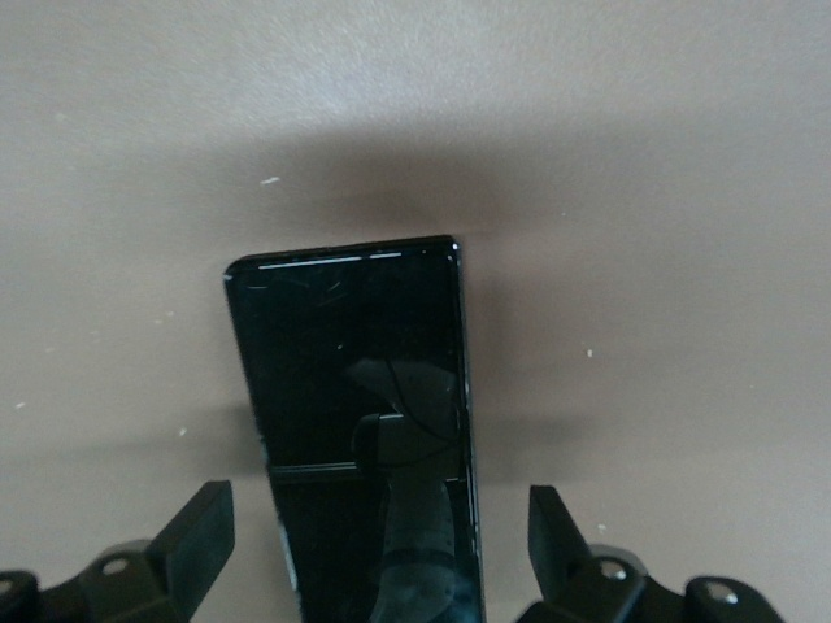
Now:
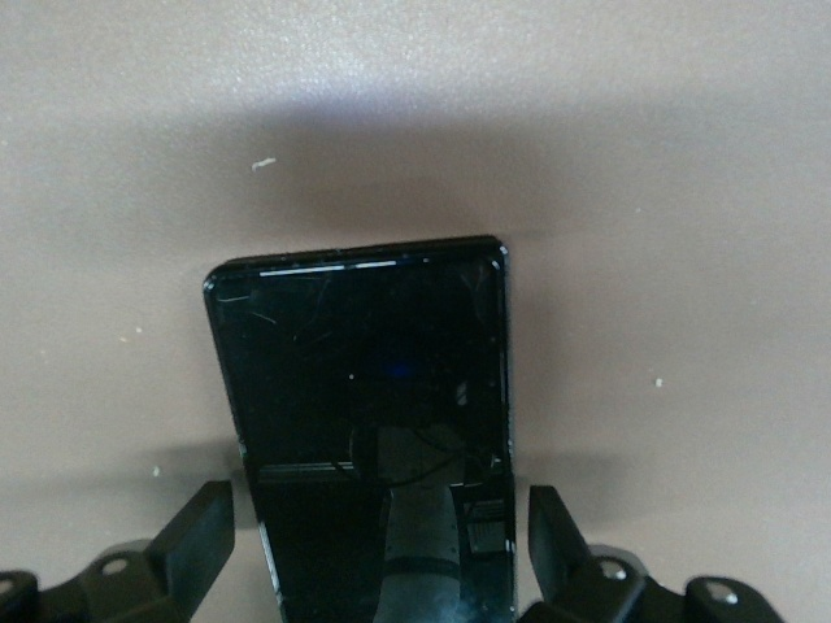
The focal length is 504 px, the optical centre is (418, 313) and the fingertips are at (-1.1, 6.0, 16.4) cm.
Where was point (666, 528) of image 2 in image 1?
[619, 486]
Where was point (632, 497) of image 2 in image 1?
[587, 458]
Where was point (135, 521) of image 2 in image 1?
[164, 475]
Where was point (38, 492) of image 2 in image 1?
[84, 451]
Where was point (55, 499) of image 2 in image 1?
[98, 457]
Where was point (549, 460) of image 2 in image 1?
[508, 422]
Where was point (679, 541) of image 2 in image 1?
[635, 499]
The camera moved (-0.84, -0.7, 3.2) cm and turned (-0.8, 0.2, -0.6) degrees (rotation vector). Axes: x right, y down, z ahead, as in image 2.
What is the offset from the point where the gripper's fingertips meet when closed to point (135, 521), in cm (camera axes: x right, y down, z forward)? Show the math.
Match in image 1: (164, 475)
Lens distortion: small
Corrected for the turn = (164, 475) rotated by (0.8, -0.2, 0.6) degrees = (161, 465)
Shift in y = 465 - 521 = -56 px
Pixels from centre = 465 - 313 = 152 px
Depth = (focal length × move down - pixels from centre × move ahead) / shift = (504 × (-0.7) - 152 × 3.2) / (-56) = (-352.8 - 486.4) / (-56) = -839.2 / (-56) = 15.0 cm
Right of the camera = (x - centre x) × depth / focal length = (135 - 418) × 15.0 / 504 = -8.4 cm
Down from the camera = (y - centre y) × depth / focal length = (521 - 313) × 15.0 / 504 = 6.2 cm
From the fingertips = (right, down, depth) - fingertips = (-8.4, 6.2, 15.0) - (-1.1, 6.0, 16.4) = (-7.3, 0.2, -1.4) cm
Between the fingers? no
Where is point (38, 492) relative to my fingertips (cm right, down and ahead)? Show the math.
Match in image 1: (84, 451)
Lens distortion: small
Corrected for the turn = (84, 451) rotated by (0.8, -0.2, 0.6) degrees = (81, 440)
Shift in y = 440 - 492 = -52 px
Pixels from centre = 440 - 313 = 127 px
Depth = (focal length × move down - pixels from centre × move ahead) / shift = (504 × (-0.7) - 127 × 3.2) / (-52) = (-352.8 - 406.4) / (-52) = -759.2 / (-52) = 14.6 cm
Right of the camera ≈ -11.2 cm
Down from the camera ≈ 5.3 cm
From the fingertips = (right, down, depth) - fingertips = (-11.2, 5.3, 14.6) - (-1.1, 6.0, 16.4) = (-10.1, -0.7, -1.8) cm
Between the fingers? no
